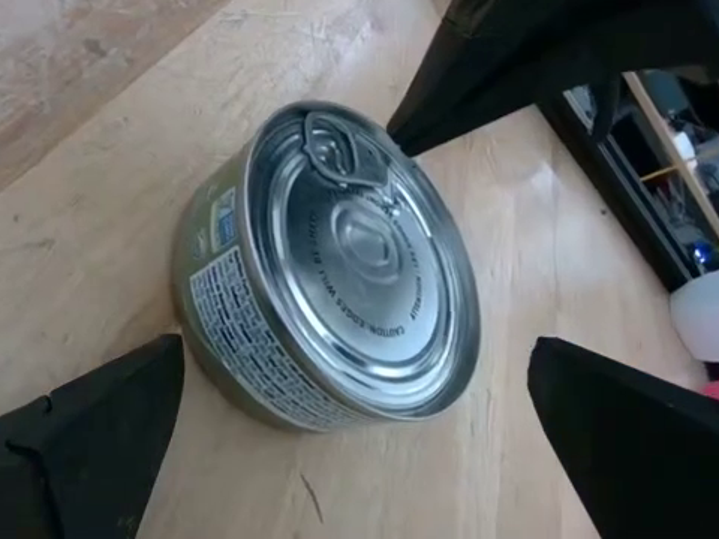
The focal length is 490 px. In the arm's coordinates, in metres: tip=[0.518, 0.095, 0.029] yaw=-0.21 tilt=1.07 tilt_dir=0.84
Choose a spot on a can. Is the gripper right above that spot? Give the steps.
Can: at (295, 316)
Spot straight below the gripper: (354, 352)
Error right in the image ≈ -0.023 m
Error up in the image ≈ 0.000 m
Image right, in the arm's axes = (cos(yaw), sin(yaw)) = (cos(-0.21), sin(-0.21)) = (0.978, -0.208)
Image up, in the arm's axes = (-sin(yaw), cos(yaw)) = (0.208, 0.978)
Move = error right * image right + error up * image up = -0.023 * (0.978, -0.208) + 0.000 * (0.208, 0.978) = (-0.022, 0.005) m
New position = tip + move = (0.518, 0.095) + (-0.022, 0.005) = (0.496, 0.100) m
Distance to move = sqrt((-0.022)^2 + 0.005^2) = 0.023 m
Lined up (within 0.02 m)? 0.023 >= 0.02, so no
